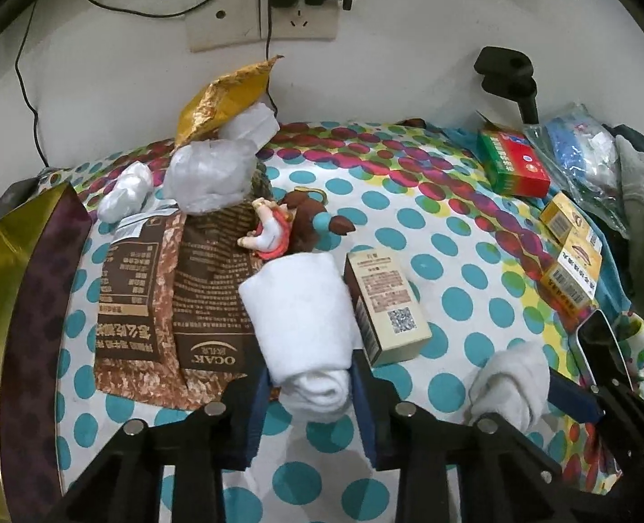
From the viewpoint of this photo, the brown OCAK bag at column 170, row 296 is 117 mm away.
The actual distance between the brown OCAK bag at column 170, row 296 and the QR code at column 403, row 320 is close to 115 mm.
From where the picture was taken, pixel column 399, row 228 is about 215 mm away.
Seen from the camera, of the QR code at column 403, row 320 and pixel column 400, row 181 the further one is pixel column 400, row 181.
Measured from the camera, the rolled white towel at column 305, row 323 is 104 mm away.
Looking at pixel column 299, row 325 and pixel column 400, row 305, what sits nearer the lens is pixel column 299, row 325.
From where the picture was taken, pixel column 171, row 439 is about 60 mm away.
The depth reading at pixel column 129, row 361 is 115 mm.
